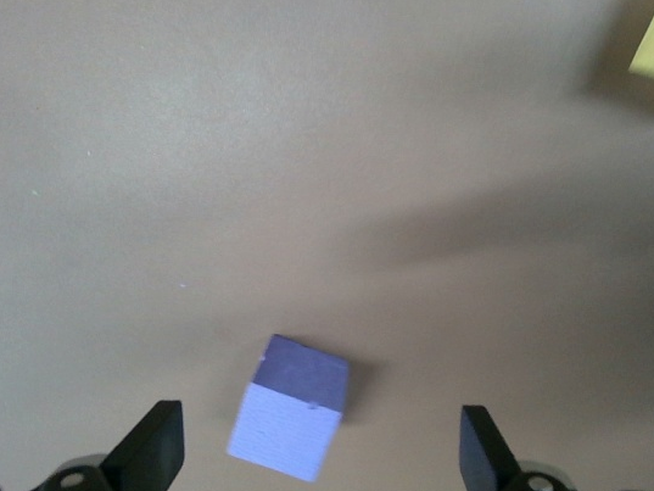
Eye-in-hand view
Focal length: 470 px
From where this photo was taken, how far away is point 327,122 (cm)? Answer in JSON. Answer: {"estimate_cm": 28.8}
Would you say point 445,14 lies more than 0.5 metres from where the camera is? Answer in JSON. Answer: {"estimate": false}
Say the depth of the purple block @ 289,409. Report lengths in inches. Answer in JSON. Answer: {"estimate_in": 11.2}
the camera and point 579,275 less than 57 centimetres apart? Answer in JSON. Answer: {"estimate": true}
